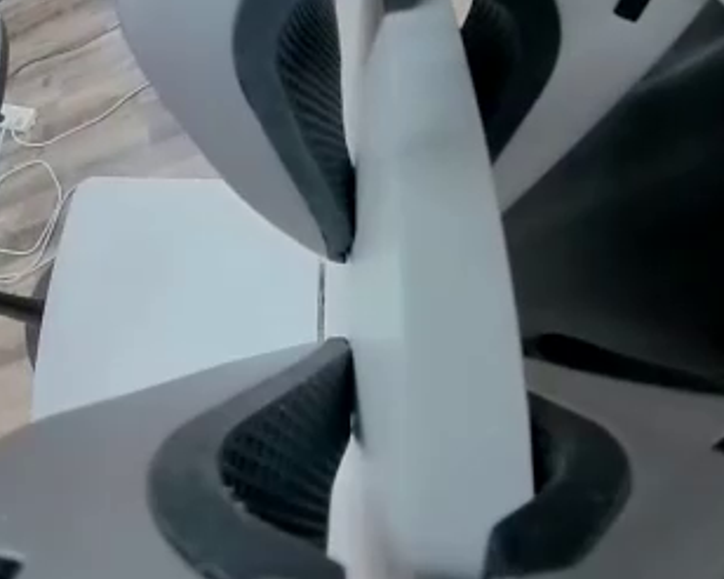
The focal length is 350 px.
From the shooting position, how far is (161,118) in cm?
96.1

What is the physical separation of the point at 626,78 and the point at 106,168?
125.3cm

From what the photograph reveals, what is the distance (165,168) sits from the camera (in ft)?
3.058

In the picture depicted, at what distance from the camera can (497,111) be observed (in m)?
0.083

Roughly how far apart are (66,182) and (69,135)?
194 millimetres

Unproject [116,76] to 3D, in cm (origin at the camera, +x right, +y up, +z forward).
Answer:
(-92.0, 70.3, 98.2)

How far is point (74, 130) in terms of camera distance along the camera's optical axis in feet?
3.084

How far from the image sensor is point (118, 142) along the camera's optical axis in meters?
0.940

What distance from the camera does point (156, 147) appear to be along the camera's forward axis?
943 millimetres

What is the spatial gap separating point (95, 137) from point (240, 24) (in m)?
1.281

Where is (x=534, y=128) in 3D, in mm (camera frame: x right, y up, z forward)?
(48, 42, 84)

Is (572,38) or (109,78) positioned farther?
(109,78)

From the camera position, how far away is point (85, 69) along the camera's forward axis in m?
0.983

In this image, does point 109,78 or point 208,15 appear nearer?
point 208,15

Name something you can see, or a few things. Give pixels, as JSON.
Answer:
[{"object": "seat", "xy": [175, 293]}, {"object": "thin white backrest", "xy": [431, 375]}]

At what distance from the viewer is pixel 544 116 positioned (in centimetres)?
8.2

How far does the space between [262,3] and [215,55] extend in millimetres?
18
